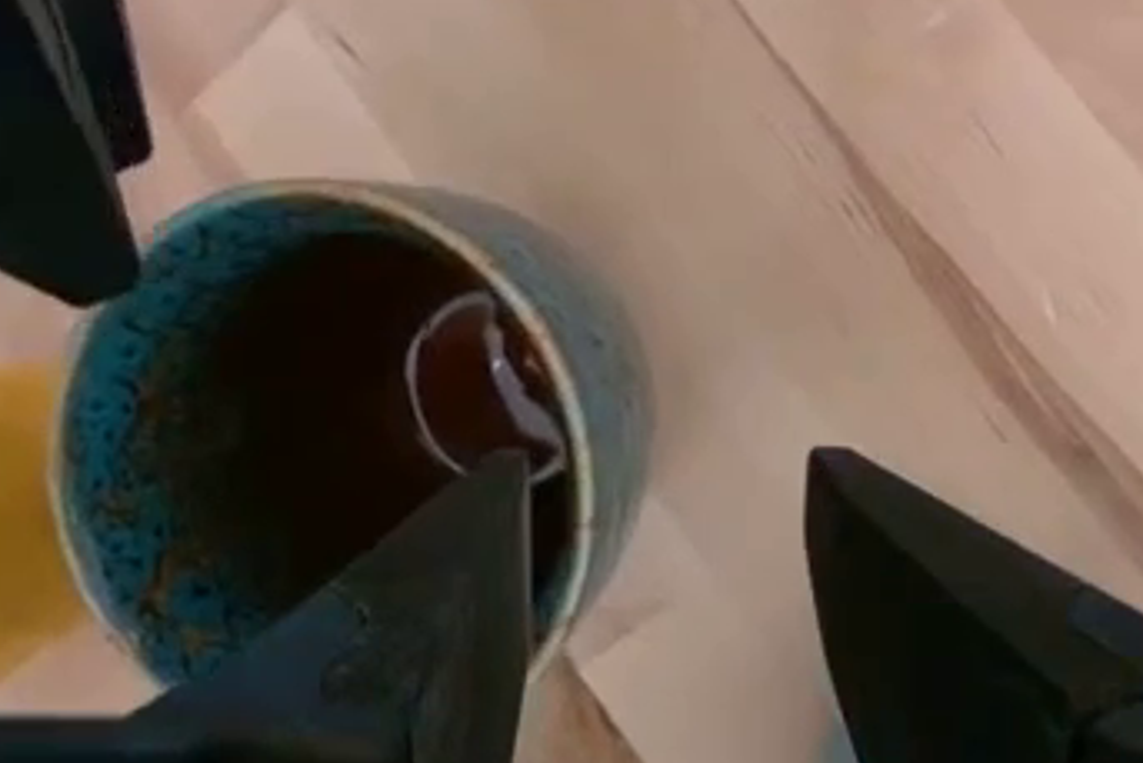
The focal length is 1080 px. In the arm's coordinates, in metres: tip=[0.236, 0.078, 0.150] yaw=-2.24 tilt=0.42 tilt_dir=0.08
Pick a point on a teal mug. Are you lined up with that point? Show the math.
Teal mug: pixel (181, 598)
Spot straight below the gripper: (815, 339)
Error right in the picture ≈ -0.105 m
Error up in the picture ≈ -0.041 m
Picture right, in the arm's axes = (cos(yaw), sin(yaw)) = (cos(-2.24), sin(-2.24)) = (-0.620, -0.784)
Picture up, in the arm's axes = (-sin(yaw), cos(yaw)) = (0.784, -0.620)
Move = error right × picture right + error up × picture up = -0.105 × (-0.620, -0.784) + (-0.041) × (0.784, -0.620) = (0.033, 0.108) m
New position = tip + move = (0.236, 0.078) + (0.033, 0.108) = (0.269, 0.186) m
Distance to move = √(0.033² + 0.108²) = 0.113 m
Lined up (within 0.02 m)? 0.113 ≥ 0.02, so no
